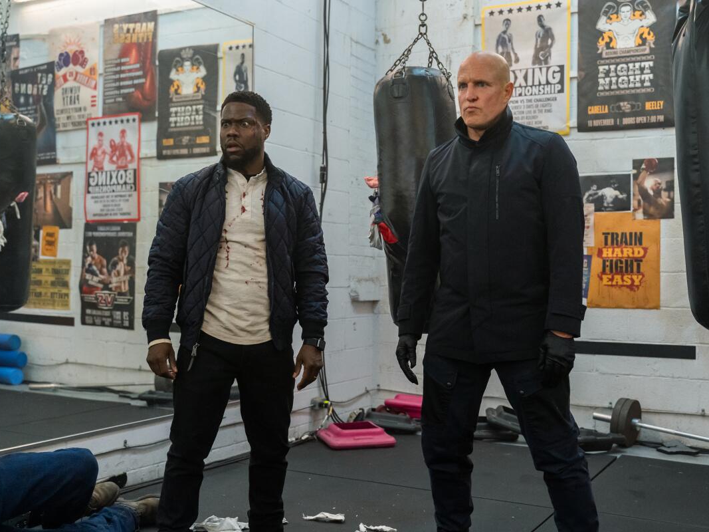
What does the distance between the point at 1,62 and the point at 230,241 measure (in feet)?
4.65

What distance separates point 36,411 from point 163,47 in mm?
1831

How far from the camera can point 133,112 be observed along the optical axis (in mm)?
3628

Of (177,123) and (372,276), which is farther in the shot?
(372,276)

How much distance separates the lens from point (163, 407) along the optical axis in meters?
3.59

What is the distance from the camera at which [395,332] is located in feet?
16.8

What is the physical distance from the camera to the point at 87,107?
11.5ft

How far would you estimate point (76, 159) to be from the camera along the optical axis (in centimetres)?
346

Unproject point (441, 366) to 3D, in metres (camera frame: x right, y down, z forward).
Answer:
(0.27, 0.31, 2.26)

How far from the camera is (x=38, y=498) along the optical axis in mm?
2138

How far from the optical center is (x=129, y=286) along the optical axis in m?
3.69

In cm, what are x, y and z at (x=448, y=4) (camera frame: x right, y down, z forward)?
(63, -176, 498)

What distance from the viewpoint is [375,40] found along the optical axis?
526 cm

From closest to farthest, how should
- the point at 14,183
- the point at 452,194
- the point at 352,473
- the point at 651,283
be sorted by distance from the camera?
the point at 452,194, the point at 14,183, the point at 352,473, the point at 651,283

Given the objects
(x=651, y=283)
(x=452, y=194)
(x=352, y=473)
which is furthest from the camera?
(x=651, y=283)

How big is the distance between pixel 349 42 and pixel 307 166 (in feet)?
3.29

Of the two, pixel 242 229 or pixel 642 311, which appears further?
pixel 642 311

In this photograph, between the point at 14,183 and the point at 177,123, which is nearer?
the point at 14,183

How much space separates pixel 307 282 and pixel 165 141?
62.1 inches

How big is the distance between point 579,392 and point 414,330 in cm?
252

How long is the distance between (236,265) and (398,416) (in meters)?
2.55

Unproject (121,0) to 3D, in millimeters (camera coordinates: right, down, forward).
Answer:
(-1121, -1276, 3566)

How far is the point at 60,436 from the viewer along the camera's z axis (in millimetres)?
3029
